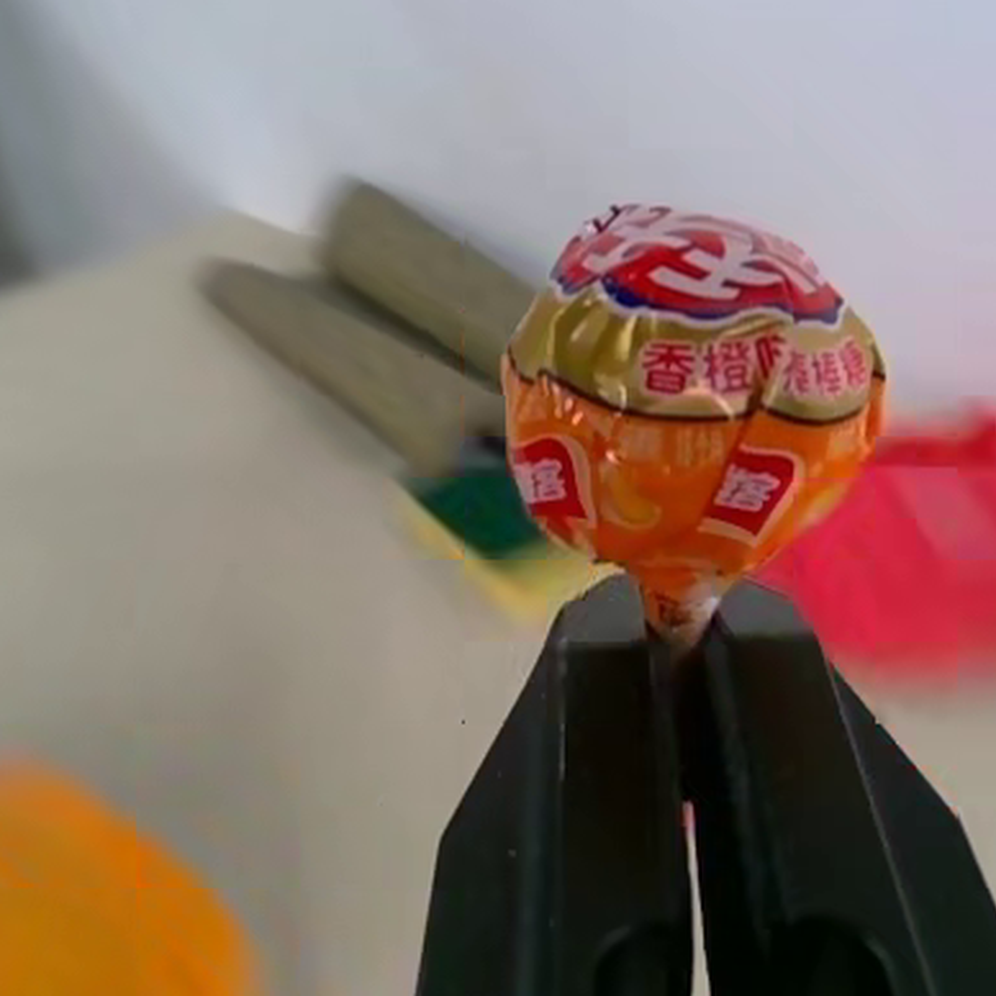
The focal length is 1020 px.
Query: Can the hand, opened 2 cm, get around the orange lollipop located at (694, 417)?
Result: No
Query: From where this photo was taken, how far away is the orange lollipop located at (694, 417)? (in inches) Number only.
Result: 2.9
